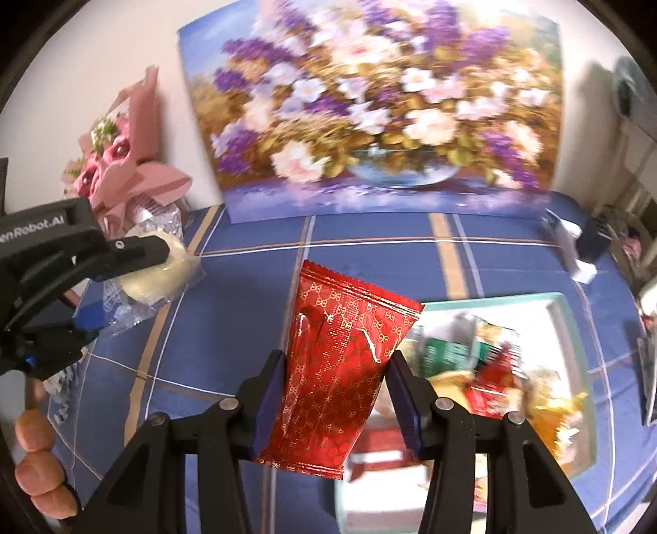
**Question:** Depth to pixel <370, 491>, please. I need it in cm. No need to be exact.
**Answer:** approx. 18 cm

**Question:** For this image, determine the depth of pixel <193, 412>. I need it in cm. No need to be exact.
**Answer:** approx. 25 cm

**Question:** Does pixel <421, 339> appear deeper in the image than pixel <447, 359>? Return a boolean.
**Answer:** true

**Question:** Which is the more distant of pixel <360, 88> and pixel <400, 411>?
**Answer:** pixel <360, 88>

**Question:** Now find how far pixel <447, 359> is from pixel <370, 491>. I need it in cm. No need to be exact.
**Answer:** approx. 15 cm

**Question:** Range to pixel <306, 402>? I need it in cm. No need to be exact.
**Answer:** approx. 11 cm

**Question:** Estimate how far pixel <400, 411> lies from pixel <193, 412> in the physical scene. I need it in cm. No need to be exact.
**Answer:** approx. 27 cm

